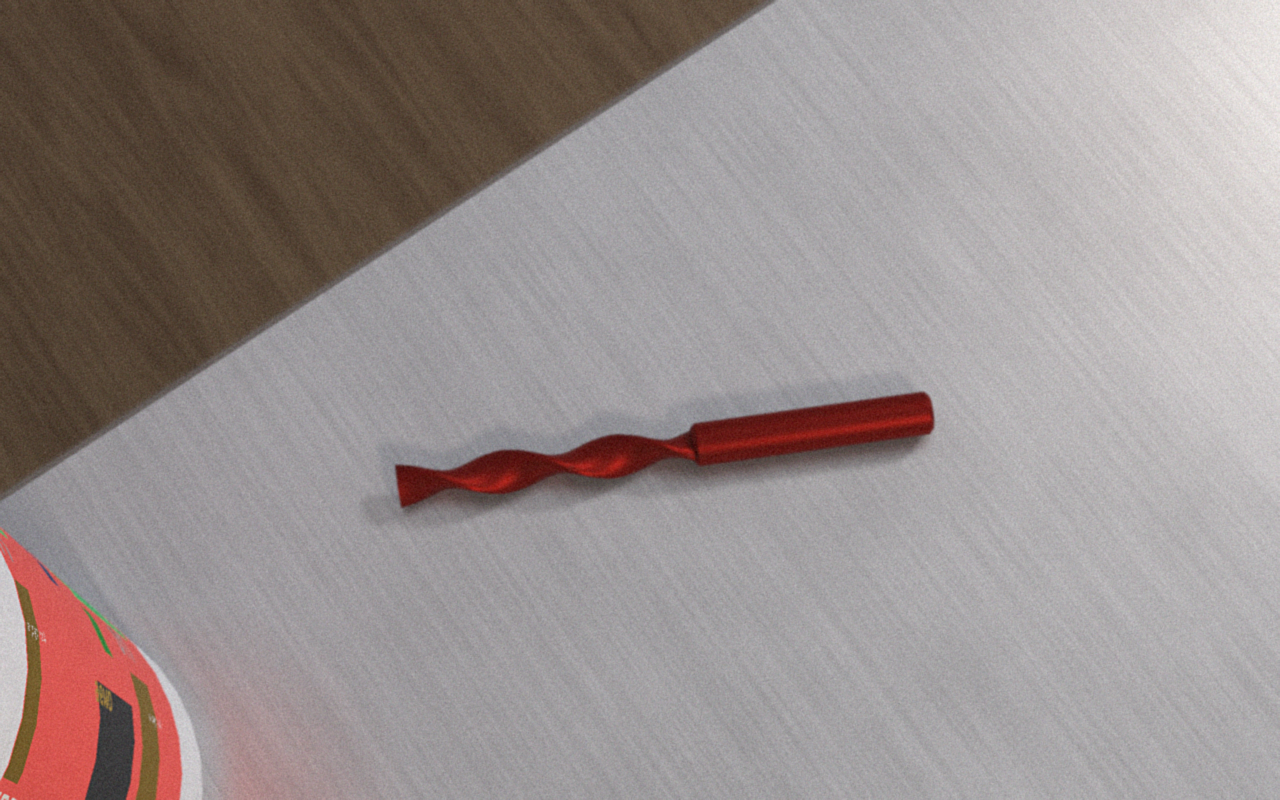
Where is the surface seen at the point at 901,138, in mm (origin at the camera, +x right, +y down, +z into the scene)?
(45, -45, 363)

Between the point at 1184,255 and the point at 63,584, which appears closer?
the point at 63,584

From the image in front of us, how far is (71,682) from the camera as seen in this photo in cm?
25.8

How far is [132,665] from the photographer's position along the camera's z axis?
300 mm

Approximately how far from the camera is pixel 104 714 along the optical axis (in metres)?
0.27

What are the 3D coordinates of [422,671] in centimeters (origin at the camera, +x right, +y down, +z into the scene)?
(-3.4, 4.3, 33.5)

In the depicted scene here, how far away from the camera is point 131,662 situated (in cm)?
30.1

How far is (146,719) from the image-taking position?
0.972 ft

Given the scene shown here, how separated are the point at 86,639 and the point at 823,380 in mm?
132

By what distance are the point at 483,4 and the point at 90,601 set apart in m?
0.85

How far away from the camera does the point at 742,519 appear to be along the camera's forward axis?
342 millimetres

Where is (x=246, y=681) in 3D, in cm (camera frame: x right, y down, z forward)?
(-6.2, 4.4, 33.4)

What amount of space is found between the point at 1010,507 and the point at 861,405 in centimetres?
2.9

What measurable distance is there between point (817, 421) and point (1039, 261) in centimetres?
5.0

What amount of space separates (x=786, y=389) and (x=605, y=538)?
0.04 metres

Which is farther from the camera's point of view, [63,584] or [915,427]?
[915,427]

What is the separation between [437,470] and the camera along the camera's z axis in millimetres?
338

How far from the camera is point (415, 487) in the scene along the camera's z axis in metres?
0.34

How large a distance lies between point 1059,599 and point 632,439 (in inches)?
2.86

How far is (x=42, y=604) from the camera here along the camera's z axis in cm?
25.3
